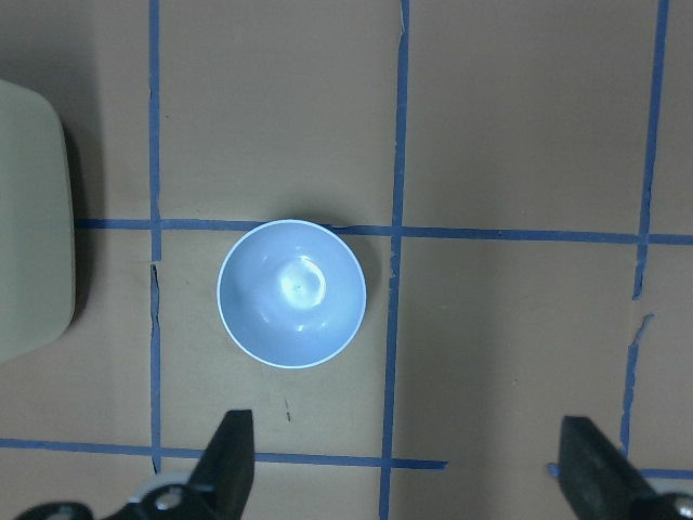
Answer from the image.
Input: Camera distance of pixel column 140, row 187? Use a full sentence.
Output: The camera is separated from pixel column 140, row 187 by 0.509 m.
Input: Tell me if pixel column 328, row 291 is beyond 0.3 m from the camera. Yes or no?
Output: Yes
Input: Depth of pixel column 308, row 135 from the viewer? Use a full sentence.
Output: From the lens, pixel column 308, row 135 is about 0.498 m away.
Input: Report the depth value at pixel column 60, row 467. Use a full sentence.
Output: Looking through the camera, pixel column 60, row 467 is about 0.542 m away.
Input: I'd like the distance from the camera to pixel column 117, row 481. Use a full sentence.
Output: As far as I can tell, pixel column 117, row 481 is 0.540 m from the camera.
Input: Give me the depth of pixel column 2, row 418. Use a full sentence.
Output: Pixel column 2, row 418 is at a depth of 0.538 m.
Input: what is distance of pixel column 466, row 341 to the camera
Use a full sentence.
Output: Relative to the camera, pixel column 466, row 341 sits at a depth of 0.511 m.
